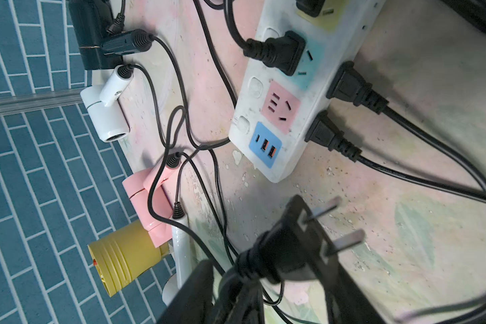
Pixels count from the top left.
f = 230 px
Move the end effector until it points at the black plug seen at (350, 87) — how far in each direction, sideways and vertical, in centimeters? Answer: right by 6.2 cm; up by 4.5 cm
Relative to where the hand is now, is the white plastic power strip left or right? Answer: right
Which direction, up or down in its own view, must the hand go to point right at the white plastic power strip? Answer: up
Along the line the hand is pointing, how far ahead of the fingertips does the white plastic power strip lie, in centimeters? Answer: 12.6 cm
